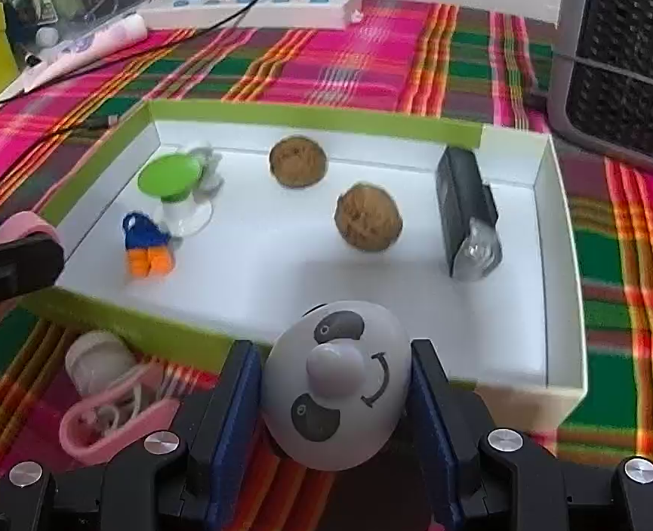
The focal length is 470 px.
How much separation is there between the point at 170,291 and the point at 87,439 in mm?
80

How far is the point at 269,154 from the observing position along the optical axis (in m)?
0.241

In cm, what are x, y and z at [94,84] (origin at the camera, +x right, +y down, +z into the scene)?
(-21.5, -16.4, 36.8)

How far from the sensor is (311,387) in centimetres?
10.7

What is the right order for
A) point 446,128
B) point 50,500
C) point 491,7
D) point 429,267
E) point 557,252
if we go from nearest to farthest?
point 50,500, point 557,252, point 429,267, point 446,128, point 491,7

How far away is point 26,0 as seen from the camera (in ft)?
1.487

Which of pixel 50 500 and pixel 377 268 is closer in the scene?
pixel 50 500

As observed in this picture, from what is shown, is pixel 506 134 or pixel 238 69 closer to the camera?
pixel 506 134

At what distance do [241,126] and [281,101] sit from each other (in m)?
0.064

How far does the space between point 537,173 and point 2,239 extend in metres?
0.250

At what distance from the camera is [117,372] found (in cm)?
16.1

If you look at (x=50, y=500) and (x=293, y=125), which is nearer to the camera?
(x=50, y=500)

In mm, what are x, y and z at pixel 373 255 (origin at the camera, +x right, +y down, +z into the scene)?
(21, -4, 213)

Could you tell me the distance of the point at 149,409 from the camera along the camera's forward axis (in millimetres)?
152

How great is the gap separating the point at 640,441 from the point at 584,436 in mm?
26

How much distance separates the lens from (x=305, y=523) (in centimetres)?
13.8

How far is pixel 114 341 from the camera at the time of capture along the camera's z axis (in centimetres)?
16.4

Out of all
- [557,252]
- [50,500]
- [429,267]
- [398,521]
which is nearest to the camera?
[50,500]

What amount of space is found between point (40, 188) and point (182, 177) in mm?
138

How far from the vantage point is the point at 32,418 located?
0.164 metres

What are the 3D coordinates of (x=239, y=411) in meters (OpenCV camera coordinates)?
(-0.018, 0.031, 0.093)

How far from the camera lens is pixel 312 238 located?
22.2 centimetres

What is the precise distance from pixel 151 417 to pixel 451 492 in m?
0.116
